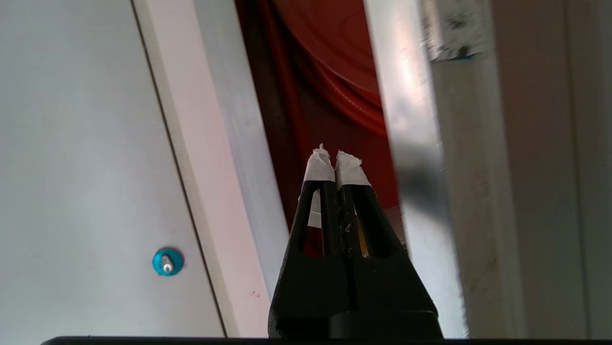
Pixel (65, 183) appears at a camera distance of 20 inches.
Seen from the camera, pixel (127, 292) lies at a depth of 20 inches.
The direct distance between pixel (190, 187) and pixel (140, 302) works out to 9 inches.
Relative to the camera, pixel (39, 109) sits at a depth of 19 inches.
